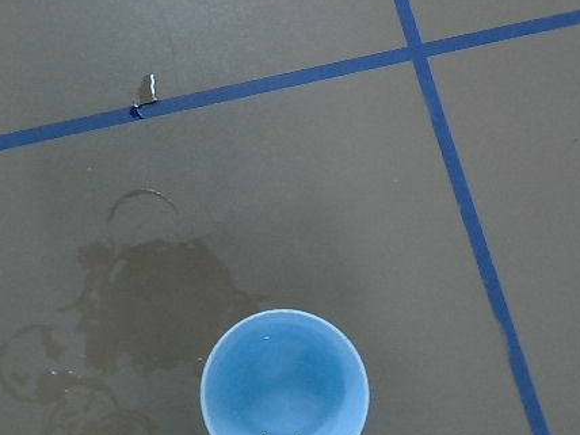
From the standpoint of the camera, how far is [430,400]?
0.371 metres

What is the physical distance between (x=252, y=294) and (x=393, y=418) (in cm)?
11.0

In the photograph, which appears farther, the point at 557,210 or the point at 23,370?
the point at 557,210

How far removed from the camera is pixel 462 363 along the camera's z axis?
0.376 meters

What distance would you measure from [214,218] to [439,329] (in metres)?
0.153

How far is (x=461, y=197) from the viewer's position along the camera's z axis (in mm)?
398

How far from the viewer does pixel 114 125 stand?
398 mm

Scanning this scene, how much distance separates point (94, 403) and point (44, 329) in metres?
0.053

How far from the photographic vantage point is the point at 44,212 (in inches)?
15.12

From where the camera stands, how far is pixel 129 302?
0.375 meters

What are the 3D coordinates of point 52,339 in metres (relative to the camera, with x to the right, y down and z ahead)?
(-0.141, 0.072, 0.368)

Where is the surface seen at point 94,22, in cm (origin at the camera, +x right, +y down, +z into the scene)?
(-12.9, -12.9, 41.2)

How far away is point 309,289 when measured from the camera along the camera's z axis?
0.382 m

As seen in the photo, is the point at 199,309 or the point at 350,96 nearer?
the point at 199,309

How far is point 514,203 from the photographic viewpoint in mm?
399

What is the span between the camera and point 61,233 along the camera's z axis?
382mm

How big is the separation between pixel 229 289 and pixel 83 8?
0.691 feet

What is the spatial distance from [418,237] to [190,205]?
0.143 metres

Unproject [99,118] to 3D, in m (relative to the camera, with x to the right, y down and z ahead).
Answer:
(-0.122, -0.063, 0.398)

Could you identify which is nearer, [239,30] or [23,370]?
[23,370]

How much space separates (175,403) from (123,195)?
0.426 feet
